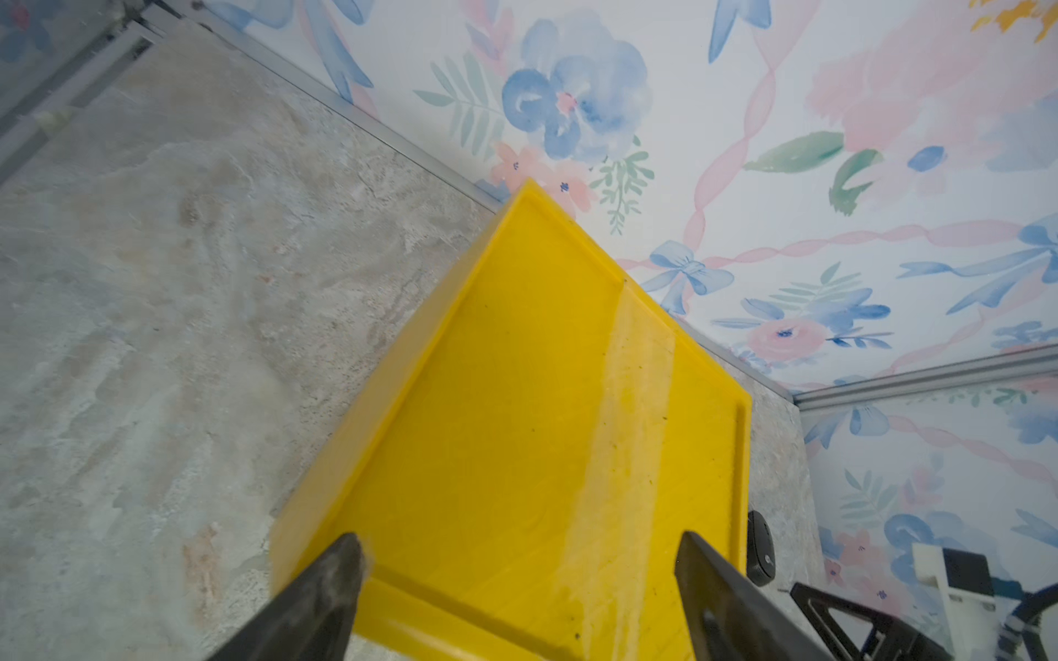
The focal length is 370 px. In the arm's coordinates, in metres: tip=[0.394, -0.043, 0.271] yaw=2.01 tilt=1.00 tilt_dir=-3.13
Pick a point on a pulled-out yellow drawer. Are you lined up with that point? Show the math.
Pulled-out yellow drawer: pixel (541, 437)
Spot straight below the gripper: (465, 535)
Error right in the image ≈ 0.032 m
Error up in the image ≈ 0.033 m
Image right, in the arm's axes = (cos(yaw), sin(yaw)) = (cos(2.01), sin(2.01)) = (-0.425, 0.905)
Image up, in the arm's axes = (-sin(yaw), cos(yaw)) = (-0.905, -0.425)
Move = error right × image right + error up × image up = 0.032 × (-0.425, 0.905) + 0.033 × (-0.905, -0.425) = (-0.043, 0.015) m
Goal = tip + move = (0.394, -0.043) + (-0.043, 0.015) = (0.351, -0.028) m
Length of the move = √((-0.043)² + 0.015²) = 0.046 m
Lined up (within 0.02 m)? 0.046 ≥ 0.02, so no
